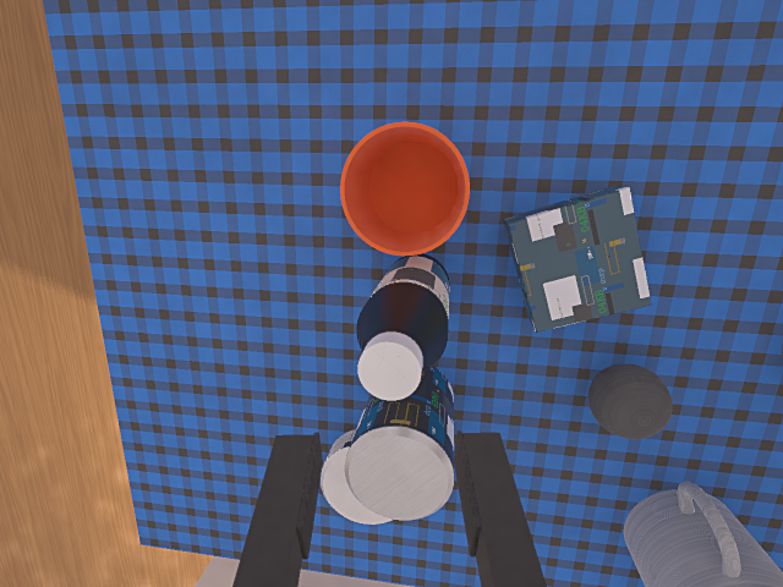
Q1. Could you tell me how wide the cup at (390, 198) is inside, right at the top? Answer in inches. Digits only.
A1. 3.1

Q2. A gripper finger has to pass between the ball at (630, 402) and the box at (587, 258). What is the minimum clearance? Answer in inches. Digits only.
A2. 1.8

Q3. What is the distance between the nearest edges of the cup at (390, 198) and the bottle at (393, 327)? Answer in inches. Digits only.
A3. 0.4

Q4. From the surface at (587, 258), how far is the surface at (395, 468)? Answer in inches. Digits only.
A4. 7.7

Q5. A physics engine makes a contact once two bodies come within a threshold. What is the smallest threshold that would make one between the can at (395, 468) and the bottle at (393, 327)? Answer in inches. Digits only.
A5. 1.6

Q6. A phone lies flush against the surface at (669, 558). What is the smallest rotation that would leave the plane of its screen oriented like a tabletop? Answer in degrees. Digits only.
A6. 90

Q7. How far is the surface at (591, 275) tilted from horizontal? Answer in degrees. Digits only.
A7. 0

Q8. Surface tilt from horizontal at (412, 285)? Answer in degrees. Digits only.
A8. 89

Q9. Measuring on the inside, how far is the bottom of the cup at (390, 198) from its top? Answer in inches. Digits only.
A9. 2.6

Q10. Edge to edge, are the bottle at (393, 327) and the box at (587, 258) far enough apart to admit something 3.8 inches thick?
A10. Nope

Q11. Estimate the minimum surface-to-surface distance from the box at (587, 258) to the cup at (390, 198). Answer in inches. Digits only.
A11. 1.3

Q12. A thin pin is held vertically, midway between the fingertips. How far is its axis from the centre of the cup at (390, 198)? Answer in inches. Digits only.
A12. 3.1

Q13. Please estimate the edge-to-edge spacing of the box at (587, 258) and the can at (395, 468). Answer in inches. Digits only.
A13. 3.4

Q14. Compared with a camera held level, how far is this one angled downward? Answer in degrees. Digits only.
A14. 72

